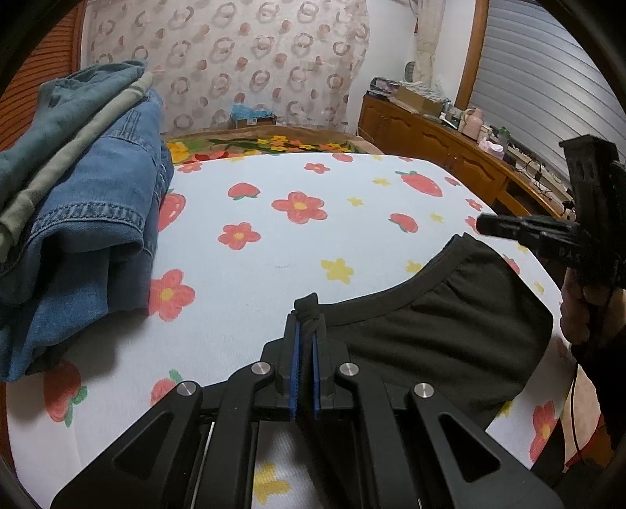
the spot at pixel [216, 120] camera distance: 1.737 m
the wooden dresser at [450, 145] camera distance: 1.228 m
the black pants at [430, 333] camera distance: 0.148 m
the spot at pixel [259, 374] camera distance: 0.073 m
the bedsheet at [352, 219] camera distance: 0.245 m
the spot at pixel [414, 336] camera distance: 0.145 m
